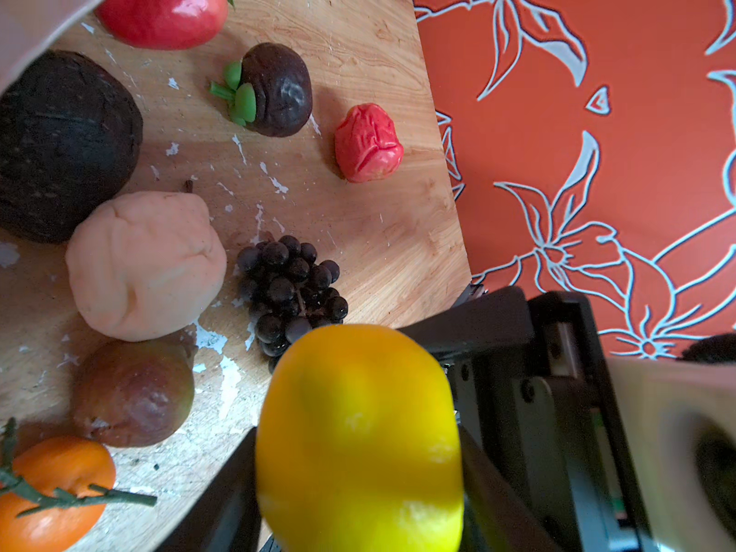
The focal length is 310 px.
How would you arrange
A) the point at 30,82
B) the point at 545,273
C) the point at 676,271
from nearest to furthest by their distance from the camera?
the point at 30,82
the point at 676,271
the point at 545,273

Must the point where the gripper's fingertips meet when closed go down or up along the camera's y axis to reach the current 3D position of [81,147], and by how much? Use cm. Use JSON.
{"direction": "up", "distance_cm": 9.8}

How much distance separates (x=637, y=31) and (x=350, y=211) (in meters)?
0.531

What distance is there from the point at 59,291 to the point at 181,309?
70 mm

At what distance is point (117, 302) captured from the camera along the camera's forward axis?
127mm

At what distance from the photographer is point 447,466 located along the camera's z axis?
2.97 inches

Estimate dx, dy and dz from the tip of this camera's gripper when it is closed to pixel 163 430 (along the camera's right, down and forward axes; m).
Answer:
(-0.092, 0.021, 0.047)

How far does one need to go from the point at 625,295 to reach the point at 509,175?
11.91 inches

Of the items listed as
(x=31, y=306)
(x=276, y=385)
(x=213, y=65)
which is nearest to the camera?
(x=276, y=385)

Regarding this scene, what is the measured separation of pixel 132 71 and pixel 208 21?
0.056 metres

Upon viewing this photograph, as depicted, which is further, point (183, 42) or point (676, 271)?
point (676, 271)

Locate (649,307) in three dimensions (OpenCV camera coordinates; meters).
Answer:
(0.518, 0.054, 0.600)

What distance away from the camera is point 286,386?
78mm

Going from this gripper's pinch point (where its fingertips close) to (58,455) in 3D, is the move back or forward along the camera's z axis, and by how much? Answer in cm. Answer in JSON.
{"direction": "forward", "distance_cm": 2.9}

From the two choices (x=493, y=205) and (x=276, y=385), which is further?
(x=493, y=205)

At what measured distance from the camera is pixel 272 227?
10.22 inches

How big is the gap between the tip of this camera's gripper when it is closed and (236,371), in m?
0.156

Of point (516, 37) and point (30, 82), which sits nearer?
point (30, 82)

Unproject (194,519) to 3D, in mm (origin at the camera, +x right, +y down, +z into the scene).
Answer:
(-35, 45, 61)

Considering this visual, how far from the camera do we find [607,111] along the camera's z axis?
1.748 ft

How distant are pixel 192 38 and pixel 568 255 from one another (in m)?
0.692

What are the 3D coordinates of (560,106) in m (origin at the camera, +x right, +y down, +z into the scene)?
(0.343, -0.286, 0.564)

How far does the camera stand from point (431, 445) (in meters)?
0.075

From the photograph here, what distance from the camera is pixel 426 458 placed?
7.3 cm

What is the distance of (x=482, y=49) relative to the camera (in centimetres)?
59.9

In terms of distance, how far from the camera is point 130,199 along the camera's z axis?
0.435 feet

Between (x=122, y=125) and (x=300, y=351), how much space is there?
136mm
